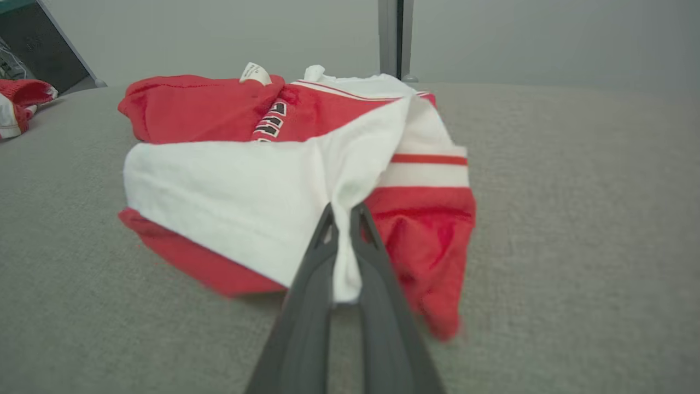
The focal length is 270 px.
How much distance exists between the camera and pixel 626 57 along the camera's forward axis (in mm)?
426

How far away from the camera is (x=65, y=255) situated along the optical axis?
17.1 cm

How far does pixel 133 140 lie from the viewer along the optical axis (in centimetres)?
26.4

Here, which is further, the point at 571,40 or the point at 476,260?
the point at 571,40

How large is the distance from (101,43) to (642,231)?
3.790ft

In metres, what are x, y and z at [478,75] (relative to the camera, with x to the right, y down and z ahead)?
(0.261, -0.237, 0.525)

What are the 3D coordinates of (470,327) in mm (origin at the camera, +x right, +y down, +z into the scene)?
(54, 59, 117)

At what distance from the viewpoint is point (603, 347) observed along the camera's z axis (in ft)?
0.347

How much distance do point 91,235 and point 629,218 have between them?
0.341 meters

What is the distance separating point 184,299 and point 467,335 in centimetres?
14.3

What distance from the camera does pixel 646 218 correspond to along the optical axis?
0.470 feet

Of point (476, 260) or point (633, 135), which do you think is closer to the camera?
point (476, 260)

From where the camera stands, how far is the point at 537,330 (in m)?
0.113

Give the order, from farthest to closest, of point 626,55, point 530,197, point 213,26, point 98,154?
point 213,26, point 626,55, point 98,154, point 530,197

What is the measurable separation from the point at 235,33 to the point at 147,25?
264 millimetres

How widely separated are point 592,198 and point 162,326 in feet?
0.830

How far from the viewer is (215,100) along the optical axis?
0.777 feet

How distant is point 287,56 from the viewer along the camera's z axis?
611mm

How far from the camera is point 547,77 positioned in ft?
1.604

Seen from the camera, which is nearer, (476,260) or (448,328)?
(448,328)

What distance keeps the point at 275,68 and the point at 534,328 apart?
0.685 meters

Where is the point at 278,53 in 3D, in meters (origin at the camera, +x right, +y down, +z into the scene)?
(-0.161, -0.324, 0.612)

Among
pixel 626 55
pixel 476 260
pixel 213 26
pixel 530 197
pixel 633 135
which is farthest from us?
pixel 213 26
